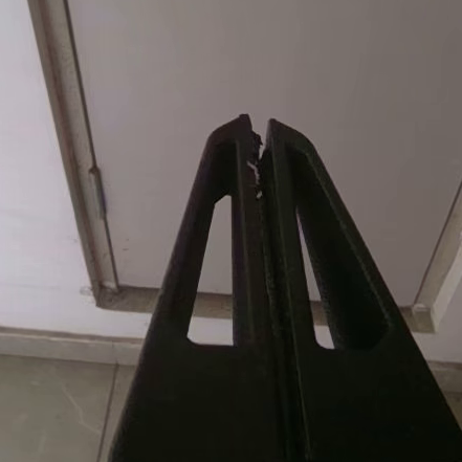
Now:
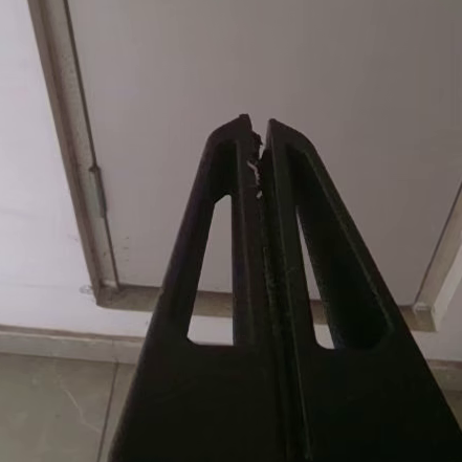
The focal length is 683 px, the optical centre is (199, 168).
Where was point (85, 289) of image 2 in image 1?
[84, 290]
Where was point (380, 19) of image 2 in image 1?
[379, 20]
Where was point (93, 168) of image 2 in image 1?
[93, 169]
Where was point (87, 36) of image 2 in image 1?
[87, 37]
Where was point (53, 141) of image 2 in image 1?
[53, 143]
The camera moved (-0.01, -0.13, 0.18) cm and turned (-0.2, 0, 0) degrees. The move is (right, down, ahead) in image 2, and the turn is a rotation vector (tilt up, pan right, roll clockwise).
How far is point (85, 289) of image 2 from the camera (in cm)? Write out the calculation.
In image 1: (84, 290)
Lens distortion: small
Corrected for the turn = (84, 290) rotated by (0.2, 0, 0) degrees = (84, 288)
Shift in x = 84 - 85 = -1 px, too small to triangulate
Depth by eye ≈ 113.0 cm
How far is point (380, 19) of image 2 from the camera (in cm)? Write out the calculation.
In image 1: (379, 20)
Lens distortion: small
Corrected for the turn = (379, 20) rotated by (0.2, 0, 0) degrees = (379, 18)
Shift in x = 379 - 380 = -1 px, too small to triangulate
Depth by eye ≈ 73.9 cm
